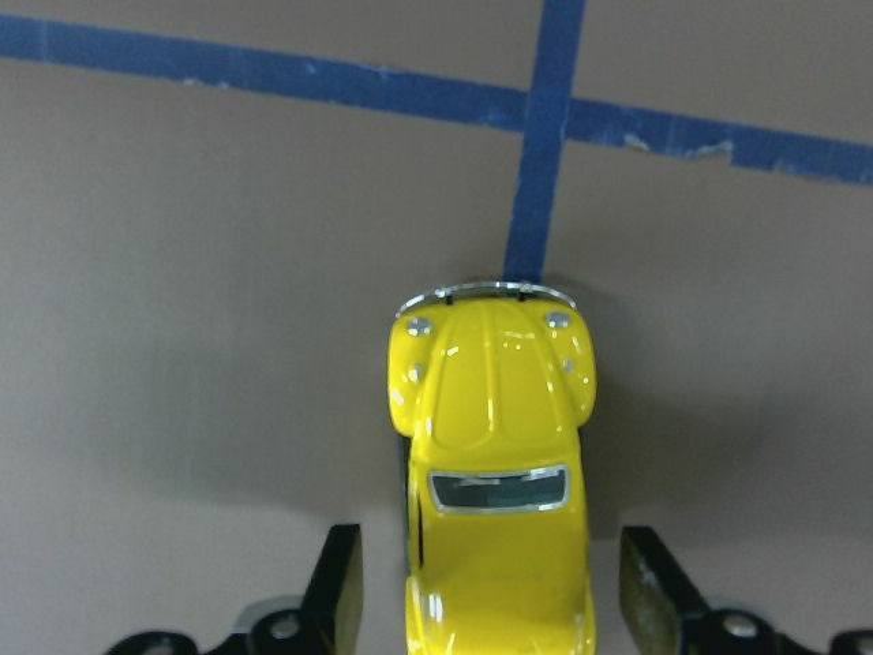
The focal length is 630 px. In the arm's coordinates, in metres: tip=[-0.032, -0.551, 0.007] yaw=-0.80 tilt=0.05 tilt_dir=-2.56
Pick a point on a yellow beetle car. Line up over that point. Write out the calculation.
Yellow beetle car: at (493, 385)
Spot straight below the gripper: (489, 556)
Offset right in the image ≈ 0.001 m
Offset up in the image ≈ 0.050 m
Image right, in the arm's axes = (cos(yaw), sin(yaw)) = (cos(-0.80), sin(-0.80)) = (0.697, -0.717)
Image up, in the arm's axes = (-sin(yaw), cos(yaw)) = (0.717, 0.697)
Move = offset right × image right + offset up × image up = 0.001 × (0.697, -0.717) + 0.050 × (0.717, 0.697) = (0.037, 0.034) m
Goal = tip + move = (-0.032, -0.551) + (0.037, 0.034) = (0.005, -0.517) m
Length of the move = √(0.037² + 0.034²) = 0.050 m
Already lined up (within 0.02 m)? 0.050 ≥ 0.02, so no
